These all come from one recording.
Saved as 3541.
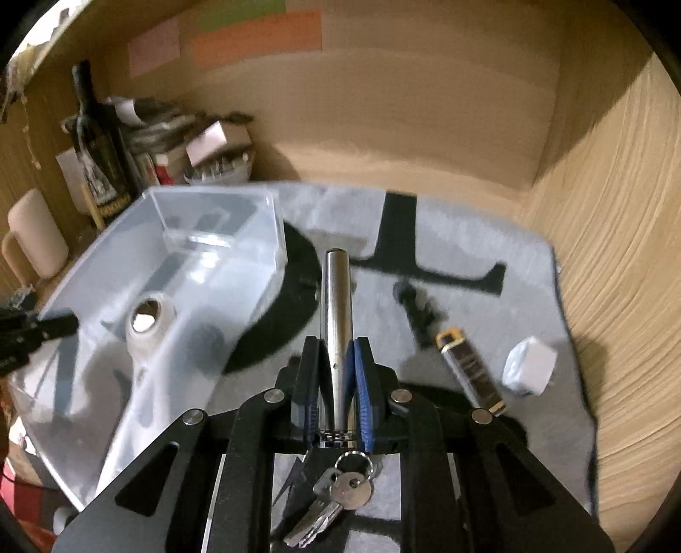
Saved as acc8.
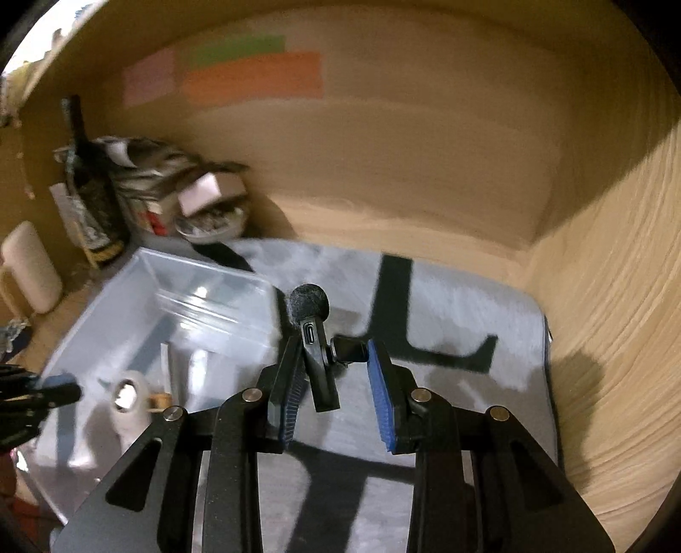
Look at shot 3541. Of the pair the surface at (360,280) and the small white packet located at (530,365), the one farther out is the surface at (360,280).
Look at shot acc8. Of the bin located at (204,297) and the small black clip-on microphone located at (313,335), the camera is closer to the small black clip-on microphone.
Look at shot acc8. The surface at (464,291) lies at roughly 30 cm from the camera.
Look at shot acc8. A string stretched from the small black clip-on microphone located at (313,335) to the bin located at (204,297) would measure 18 cm.
